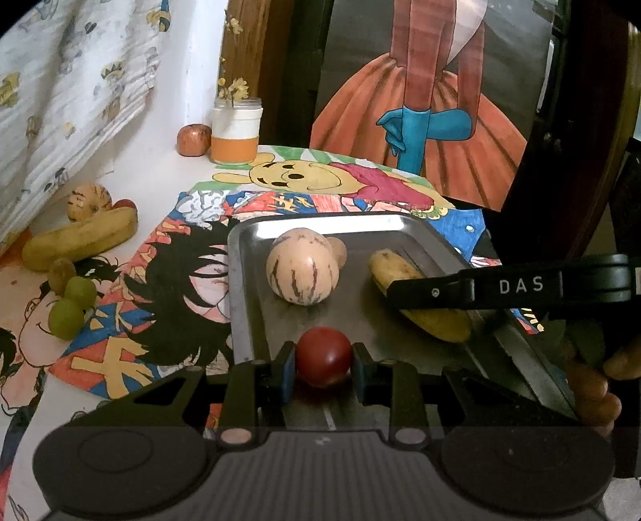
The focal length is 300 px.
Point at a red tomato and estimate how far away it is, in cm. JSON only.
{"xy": [323, 356], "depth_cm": 13.2}
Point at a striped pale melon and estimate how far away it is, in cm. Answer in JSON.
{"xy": [303, 271], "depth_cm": 18.3}
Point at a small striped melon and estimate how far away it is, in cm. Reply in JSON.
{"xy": [88, 200], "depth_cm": 21.3}
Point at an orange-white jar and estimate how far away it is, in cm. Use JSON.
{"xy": [235, 132], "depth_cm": 39.5}
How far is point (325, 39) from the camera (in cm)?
53.6
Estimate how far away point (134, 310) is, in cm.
17.0
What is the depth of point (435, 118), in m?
0.631
